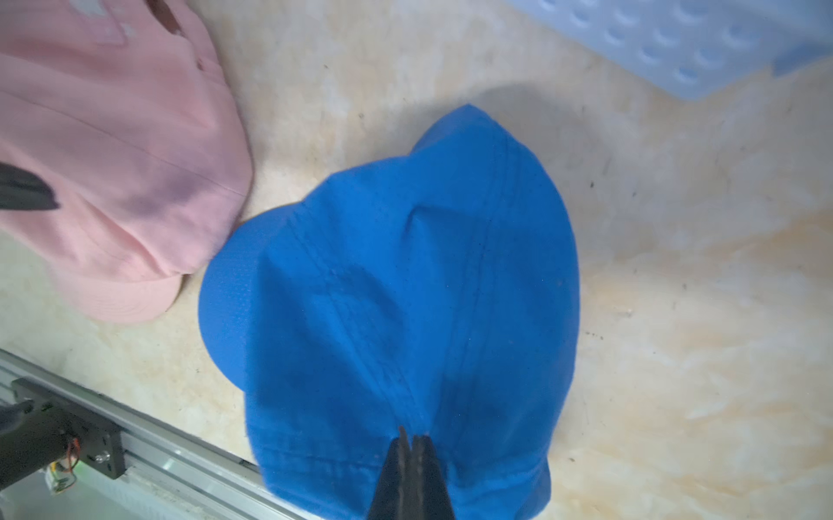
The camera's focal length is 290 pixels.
If the pink cap seen at [119, 121] were stacked directly on top of the blue cap seen at [388, 300], which way would the pink cap seen at [119, 121] have to shift sideways in the image: left or right?
right

From the viewpoint of someone facing the lens, which side is the blue cap seen at [388, 300] on when compared to the pink cap seen at [119, 121], left or right?
left

